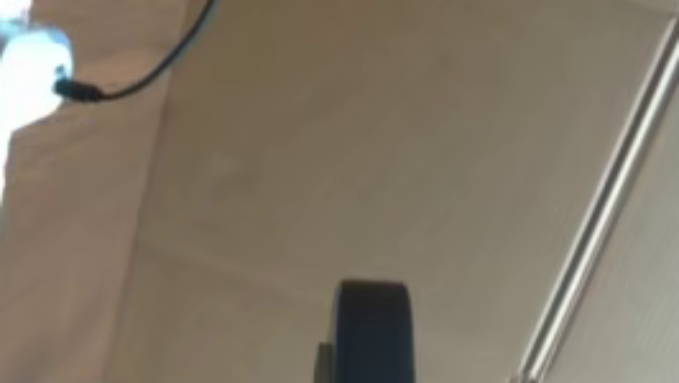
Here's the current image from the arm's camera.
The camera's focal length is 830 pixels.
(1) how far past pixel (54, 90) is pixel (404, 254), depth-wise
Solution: 15.6in
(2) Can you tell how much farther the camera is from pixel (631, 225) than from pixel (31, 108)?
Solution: 14.4in
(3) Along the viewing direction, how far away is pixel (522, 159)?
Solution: 30.5in
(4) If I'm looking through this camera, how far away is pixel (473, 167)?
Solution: 30.9in
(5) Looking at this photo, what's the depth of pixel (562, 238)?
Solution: 31.2in
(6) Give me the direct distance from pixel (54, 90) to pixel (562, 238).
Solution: 20.6in
